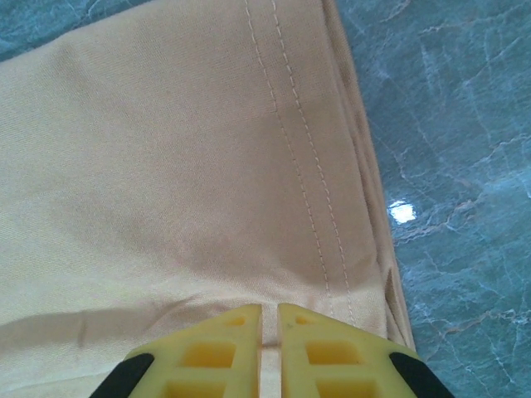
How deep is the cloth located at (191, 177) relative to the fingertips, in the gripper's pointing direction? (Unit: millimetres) 31
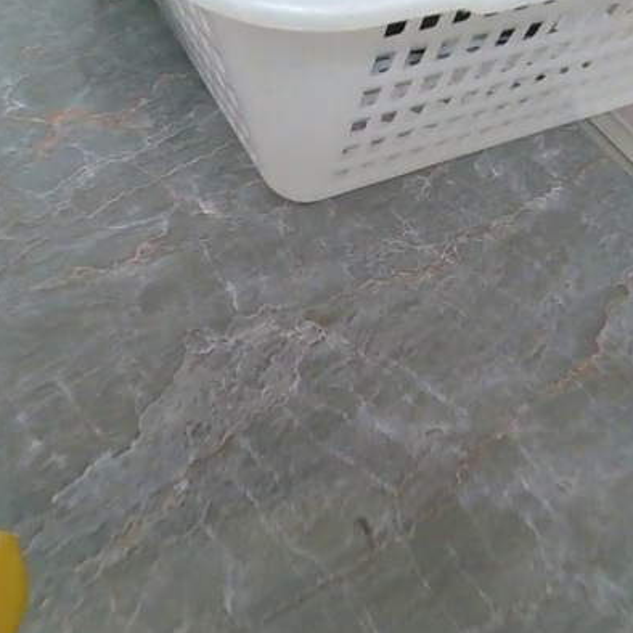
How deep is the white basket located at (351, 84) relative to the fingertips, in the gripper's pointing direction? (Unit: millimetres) 117
